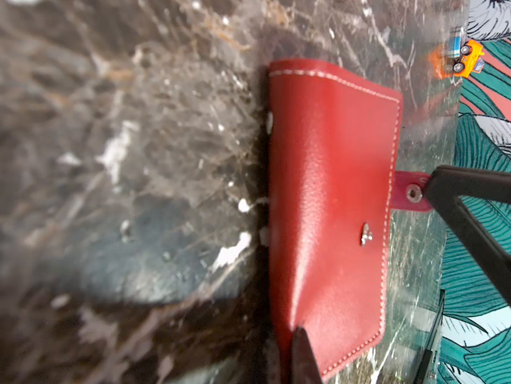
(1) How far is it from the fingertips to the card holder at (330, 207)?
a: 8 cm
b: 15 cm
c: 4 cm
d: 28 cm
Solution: c
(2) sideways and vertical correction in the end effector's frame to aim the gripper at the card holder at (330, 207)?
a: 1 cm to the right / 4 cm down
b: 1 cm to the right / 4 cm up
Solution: b
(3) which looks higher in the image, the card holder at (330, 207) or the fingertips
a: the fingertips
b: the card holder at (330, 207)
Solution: b
